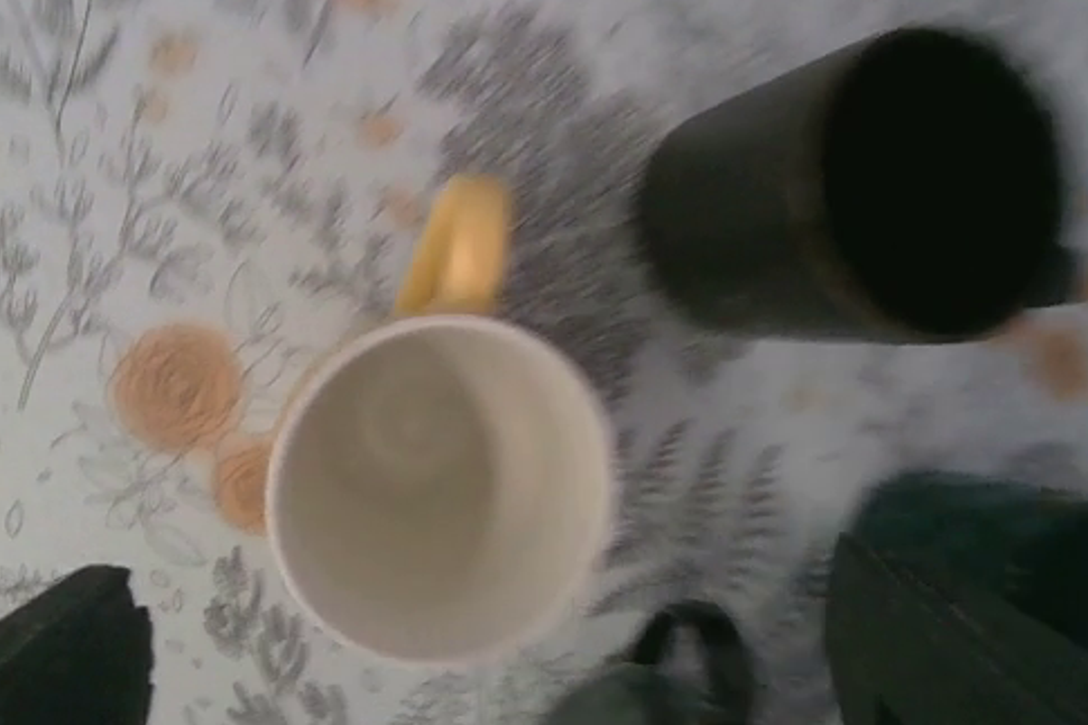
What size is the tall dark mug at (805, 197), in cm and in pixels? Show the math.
True size ≈ 12.8 cm
Opposite edges: (634, 215), (1063, 171)
Apparent size = √((1063 − 634)² + (215 − 171)²) = 431 px
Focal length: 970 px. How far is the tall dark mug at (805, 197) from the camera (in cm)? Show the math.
Distance from the camera = focal length × true size ÷ apparent size = 970 × 12.8 ÷ 431 = 28.8 cm
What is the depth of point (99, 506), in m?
0.297
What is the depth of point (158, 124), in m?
0.306
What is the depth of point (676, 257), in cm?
31.2
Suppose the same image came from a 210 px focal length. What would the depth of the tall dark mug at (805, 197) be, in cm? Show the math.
Distance from the camera = focal length × true size ÷ apparent size = 210 × 12.8 ÷ 431 = 6.2 cm
